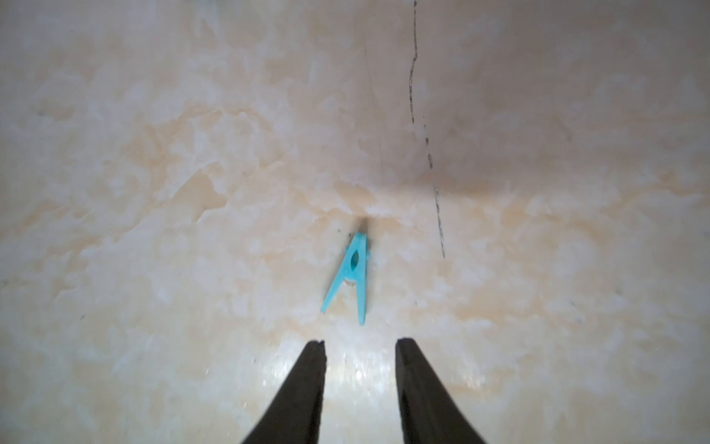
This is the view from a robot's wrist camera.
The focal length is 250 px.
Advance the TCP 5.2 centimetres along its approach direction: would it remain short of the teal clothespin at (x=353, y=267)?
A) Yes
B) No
A

